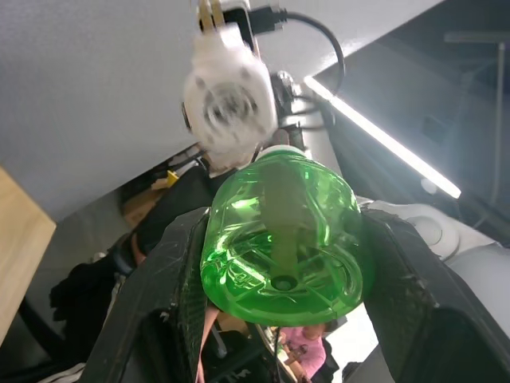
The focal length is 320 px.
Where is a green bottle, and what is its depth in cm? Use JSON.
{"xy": [285, 263], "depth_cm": 7.6}
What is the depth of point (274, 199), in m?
0.079
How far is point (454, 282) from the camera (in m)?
0.063
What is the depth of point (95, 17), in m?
0.527
